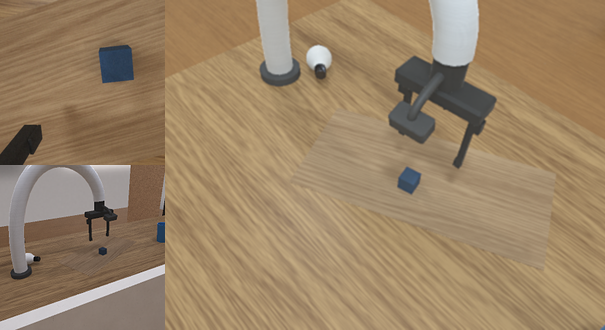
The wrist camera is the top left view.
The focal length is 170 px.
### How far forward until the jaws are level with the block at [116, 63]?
Roughly 4.6 centimetres.

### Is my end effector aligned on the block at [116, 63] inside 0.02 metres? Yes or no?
no

